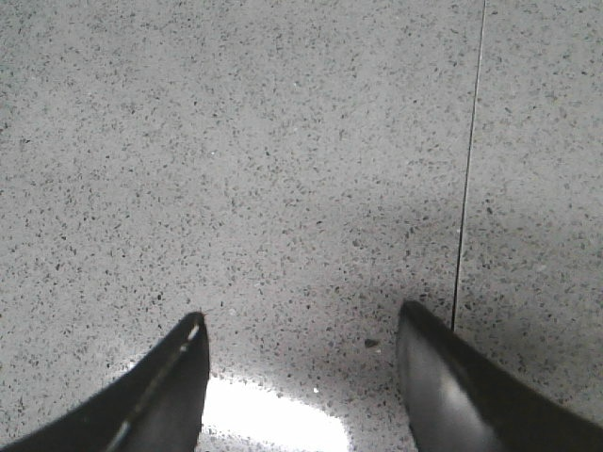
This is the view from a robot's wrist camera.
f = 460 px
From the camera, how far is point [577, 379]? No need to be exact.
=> 0.24 m
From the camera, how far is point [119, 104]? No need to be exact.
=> 0.31 m
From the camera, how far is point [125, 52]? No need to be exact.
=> 0.32 m
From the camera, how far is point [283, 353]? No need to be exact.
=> 0.26 m
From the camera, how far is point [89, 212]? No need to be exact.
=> 0.29 m
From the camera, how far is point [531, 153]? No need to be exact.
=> 0.27 m
